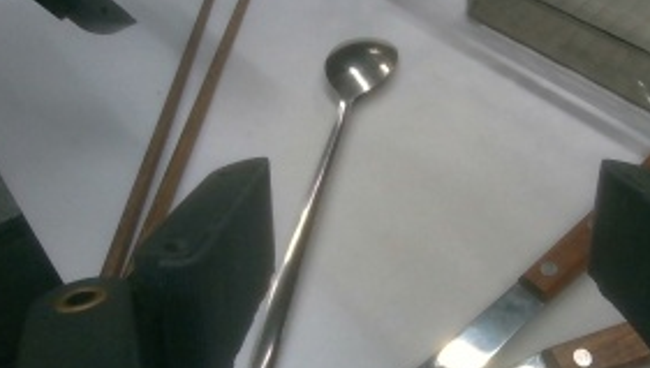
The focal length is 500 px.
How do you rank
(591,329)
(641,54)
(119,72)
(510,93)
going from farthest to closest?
1. (119,72)
2. (510,93)
3. (641,54)
4. (591,329)

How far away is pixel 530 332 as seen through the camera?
17.7cm

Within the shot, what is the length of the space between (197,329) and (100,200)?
7.54 inches

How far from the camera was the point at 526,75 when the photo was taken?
0.242m

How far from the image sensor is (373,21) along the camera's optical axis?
28.1 cm

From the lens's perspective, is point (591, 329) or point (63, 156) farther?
point (63, 156)

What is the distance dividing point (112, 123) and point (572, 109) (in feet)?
0.750

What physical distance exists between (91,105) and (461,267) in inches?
8.18

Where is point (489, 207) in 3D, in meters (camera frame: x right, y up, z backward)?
(0.070, -0.010, -0.207)

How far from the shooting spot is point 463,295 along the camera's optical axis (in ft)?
0.619

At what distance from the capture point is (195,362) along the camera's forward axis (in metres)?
0.072

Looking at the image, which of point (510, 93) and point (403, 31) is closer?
point (510, 93)

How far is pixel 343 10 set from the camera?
0.291 m

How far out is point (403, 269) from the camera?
0.651 ft

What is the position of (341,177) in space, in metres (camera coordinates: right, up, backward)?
(0.008, 0.003, -0.227)

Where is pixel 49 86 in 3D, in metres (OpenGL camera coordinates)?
(-0.148, 0.054, -0.290)

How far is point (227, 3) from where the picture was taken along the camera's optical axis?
0.310 metres

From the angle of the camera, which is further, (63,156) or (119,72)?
(119,72)

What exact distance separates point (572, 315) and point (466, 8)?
180mm

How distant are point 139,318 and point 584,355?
0.144 metres

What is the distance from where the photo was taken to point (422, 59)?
0.852 feet

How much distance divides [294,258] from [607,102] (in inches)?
6.39

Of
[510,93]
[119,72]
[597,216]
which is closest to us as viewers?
[597,216]
